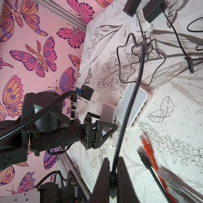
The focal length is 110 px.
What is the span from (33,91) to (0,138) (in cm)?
48.5

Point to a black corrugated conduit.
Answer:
(48, 105)

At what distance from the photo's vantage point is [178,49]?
0.733 ft

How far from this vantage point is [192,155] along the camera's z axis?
0.183 metres

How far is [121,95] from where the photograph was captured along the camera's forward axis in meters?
0.352

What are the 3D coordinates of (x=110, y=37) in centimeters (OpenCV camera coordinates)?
(3.8, -23.7, 44.7)

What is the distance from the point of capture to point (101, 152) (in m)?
0.397

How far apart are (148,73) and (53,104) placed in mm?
225

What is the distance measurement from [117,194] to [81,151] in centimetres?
48.3

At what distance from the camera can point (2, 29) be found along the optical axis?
21.87 inches

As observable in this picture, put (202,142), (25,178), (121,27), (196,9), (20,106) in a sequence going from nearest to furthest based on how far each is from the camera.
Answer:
(202,142) → (196,9) → (121,27) → (20,106) → (25,178)

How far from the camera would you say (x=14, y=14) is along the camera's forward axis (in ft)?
1.864

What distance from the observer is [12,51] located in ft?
1.914

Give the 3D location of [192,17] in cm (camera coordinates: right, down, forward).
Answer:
(18.2, -15.7, 20.8)

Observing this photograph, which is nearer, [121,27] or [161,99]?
[161,99]

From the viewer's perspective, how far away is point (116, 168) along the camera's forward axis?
87 mm

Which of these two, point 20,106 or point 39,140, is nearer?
point 39,140

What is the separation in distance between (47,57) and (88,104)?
1.652 feet
